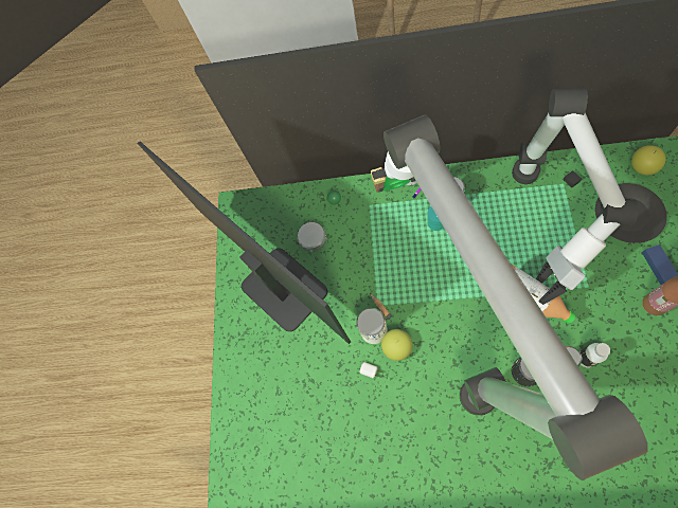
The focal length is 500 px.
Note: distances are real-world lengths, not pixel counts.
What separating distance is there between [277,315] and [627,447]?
101.0 cm

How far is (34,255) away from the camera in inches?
92.67

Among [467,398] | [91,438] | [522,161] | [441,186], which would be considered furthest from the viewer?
[91,438]

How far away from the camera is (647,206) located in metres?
1.388

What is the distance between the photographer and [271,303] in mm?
1440

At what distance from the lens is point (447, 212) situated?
748mm

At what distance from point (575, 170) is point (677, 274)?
1.261ft

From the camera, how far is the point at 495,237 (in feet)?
4.673

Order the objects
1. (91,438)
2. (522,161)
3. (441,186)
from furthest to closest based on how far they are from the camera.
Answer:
(91,438) → (522,161) → (441,186)

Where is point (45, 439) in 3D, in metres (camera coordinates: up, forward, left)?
(-0.748, 2.031, 1.183)

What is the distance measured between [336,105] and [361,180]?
0.345 meters

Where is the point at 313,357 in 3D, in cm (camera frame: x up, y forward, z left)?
(-28.2, 137.7, 7.1)

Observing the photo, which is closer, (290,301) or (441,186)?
(441,186)

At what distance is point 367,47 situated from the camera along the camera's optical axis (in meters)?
1.490

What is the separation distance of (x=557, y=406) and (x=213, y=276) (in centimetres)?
178.8

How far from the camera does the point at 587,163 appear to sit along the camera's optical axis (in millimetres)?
1076

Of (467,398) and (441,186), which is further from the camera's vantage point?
(467,398)

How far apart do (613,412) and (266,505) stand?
971mm

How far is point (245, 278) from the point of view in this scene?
1480 millimetres

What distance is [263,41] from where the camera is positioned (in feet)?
7.375

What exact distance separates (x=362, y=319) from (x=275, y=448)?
0.406 metres

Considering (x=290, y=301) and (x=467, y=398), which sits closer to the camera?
(x=467, y=398)

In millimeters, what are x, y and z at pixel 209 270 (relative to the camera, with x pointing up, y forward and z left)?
(-71, 2196, 565)
